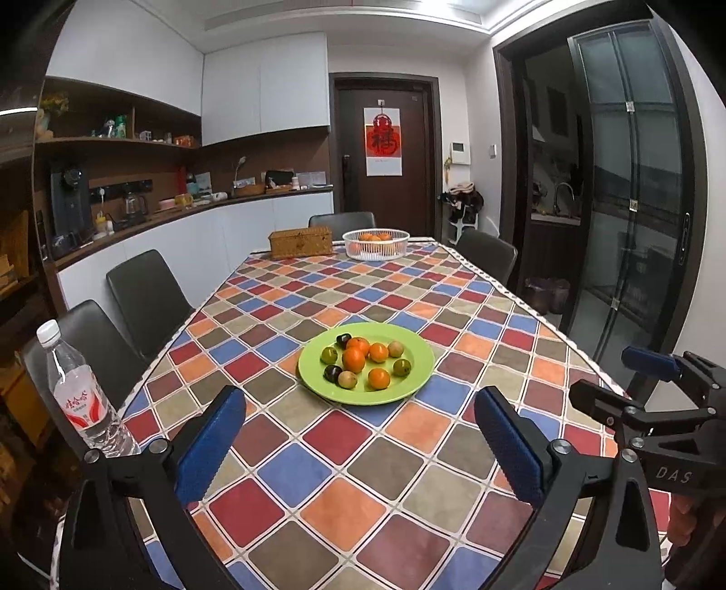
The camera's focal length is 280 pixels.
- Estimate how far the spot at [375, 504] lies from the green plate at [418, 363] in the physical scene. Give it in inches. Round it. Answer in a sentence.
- My estimate is 9 inches.
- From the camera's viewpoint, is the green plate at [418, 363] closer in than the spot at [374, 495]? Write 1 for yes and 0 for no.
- 0
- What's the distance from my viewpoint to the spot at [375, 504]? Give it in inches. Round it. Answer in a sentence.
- The camera is 9 inches from the spot at [375, 504].
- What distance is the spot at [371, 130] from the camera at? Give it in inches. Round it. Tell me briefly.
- Around 85 inches.
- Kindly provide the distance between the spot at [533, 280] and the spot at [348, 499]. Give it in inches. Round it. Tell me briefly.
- About 93 inches, straight-line.
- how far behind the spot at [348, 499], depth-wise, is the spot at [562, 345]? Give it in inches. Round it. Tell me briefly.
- Approximately 8 inches.
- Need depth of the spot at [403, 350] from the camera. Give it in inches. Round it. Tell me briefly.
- Somewhere near 18 inches.
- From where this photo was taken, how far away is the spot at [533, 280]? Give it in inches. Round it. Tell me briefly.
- 80 inches or so.
